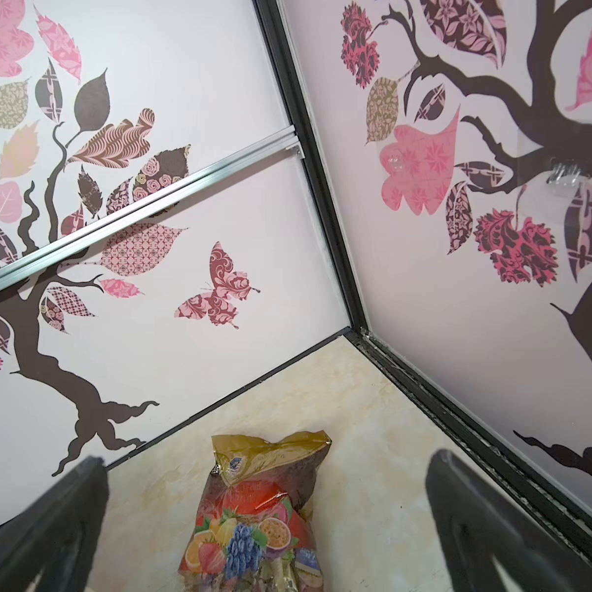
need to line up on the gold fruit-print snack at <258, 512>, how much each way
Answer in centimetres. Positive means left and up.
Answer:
[+1.4, -34.7]
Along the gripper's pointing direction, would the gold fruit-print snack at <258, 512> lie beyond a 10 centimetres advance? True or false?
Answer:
True.
